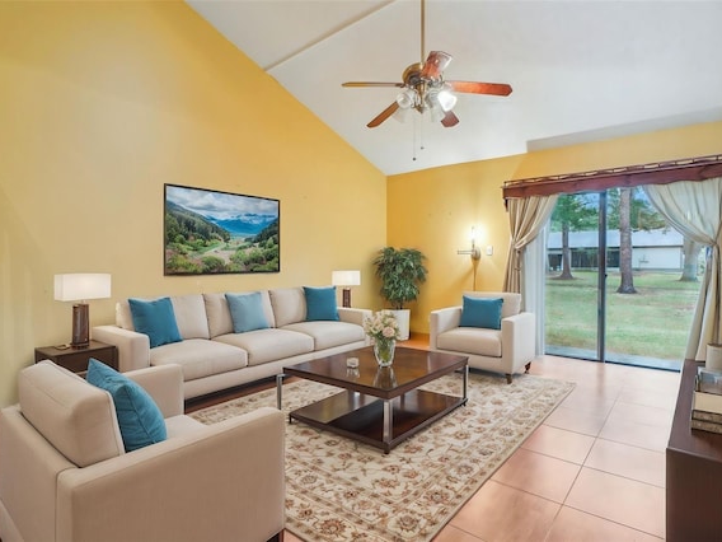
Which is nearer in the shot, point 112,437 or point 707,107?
point 112,437

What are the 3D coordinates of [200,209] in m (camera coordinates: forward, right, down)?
(4.56, -1.80, -0.69)

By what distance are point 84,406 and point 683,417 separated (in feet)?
8.06

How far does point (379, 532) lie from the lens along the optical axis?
1919 mm

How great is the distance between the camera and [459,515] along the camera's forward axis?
6.76ft

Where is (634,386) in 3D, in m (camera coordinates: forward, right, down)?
(4.17, 2.80, 1.18)

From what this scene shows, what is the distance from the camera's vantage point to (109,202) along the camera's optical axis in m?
3.87

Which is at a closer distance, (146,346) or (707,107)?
(146,346)

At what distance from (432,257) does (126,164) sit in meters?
4.43

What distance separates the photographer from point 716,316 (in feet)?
13.9

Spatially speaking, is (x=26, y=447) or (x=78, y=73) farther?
(x=78, y=73)

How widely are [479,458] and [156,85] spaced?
4.49 meters

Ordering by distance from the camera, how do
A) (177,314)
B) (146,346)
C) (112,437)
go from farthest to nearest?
(177,314) → (146,346) → (112,437)

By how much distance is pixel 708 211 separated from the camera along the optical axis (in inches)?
169

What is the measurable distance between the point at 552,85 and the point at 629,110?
36.0 inches

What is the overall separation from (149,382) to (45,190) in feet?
7.77

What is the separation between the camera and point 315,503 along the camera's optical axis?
2.16 meters

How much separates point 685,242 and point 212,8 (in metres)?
5.81

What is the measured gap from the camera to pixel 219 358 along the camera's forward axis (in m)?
3.62

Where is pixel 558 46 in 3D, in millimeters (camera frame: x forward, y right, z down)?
(3764, 1824, -2069)

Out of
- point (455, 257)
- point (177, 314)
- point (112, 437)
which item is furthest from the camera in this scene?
point (455, 257)

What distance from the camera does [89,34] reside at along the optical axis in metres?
3.70

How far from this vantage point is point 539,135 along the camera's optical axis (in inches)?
202
